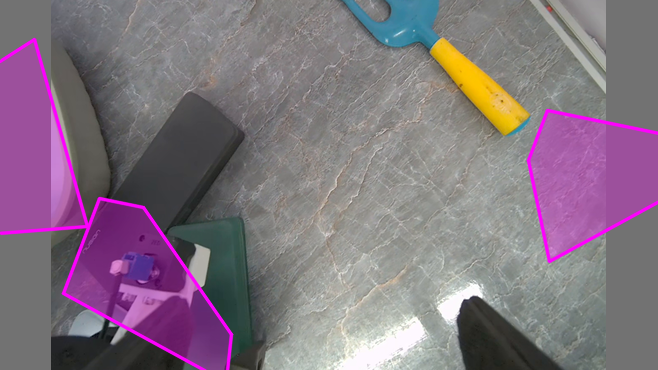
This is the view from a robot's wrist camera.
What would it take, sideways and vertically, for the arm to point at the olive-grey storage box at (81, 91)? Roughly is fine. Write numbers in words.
left by ten inches, up by zero inches

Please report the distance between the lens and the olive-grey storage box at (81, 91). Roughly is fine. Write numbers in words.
twelve inches

